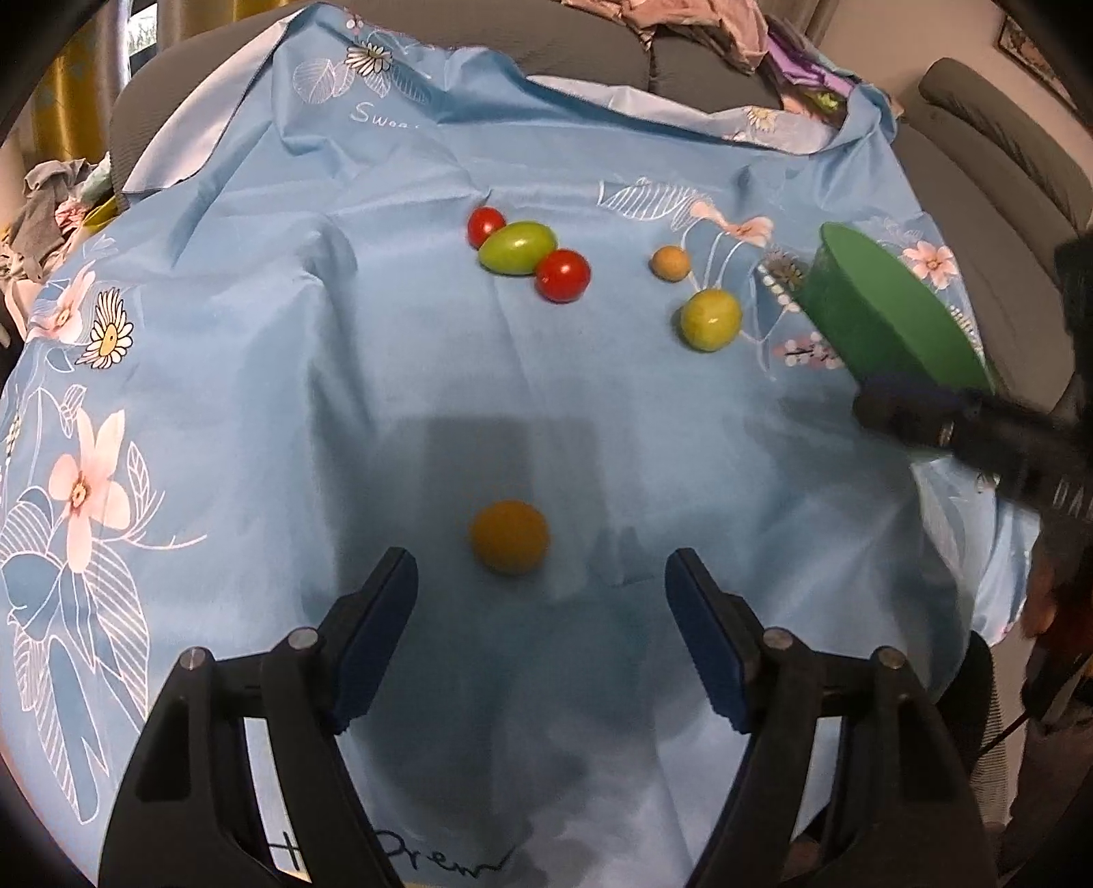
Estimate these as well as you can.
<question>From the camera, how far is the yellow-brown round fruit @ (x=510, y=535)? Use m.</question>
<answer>0.139 m</answer>
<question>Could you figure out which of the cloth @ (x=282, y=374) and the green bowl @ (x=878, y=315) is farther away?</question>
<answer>The green bowl</answer>
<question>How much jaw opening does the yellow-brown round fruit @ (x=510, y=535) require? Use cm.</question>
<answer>2.7 cm</answer>
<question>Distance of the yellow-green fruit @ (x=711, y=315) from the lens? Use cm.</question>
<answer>21.2 cm</answer>
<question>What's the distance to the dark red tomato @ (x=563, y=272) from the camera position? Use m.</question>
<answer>0.213 m</answer>
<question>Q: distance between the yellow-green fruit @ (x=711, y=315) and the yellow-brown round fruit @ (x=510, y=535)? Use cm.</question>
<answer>16.3 cm</answer>
